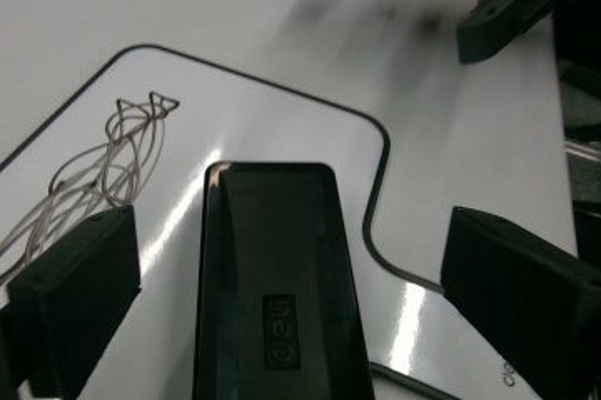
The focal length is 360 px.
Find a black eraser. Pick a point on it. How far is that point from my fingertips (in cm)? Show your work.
Where the fingertips would meet: pixel (289, 224), depth: about 11.4 cm
Black eraser: pixel (281, 275), depth: about 11.2 cm
Ahead = object depth - fingertip depth = 11.2 - 11.4 = -0.2 cm
Right of the fingertips: about -0.3 cm
Down from the fingertips: about 1.6 cm
Straight-line distance = sqrt(ahead^2 + right^2 + down^2) = sqrt((-0.2)^2 + (-0.3)^2 + 1.6^2) = 1.6 cm
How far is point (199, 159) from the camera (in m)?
0.172
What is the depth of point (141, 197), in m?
0.159
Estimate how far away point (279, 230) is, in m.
0.120
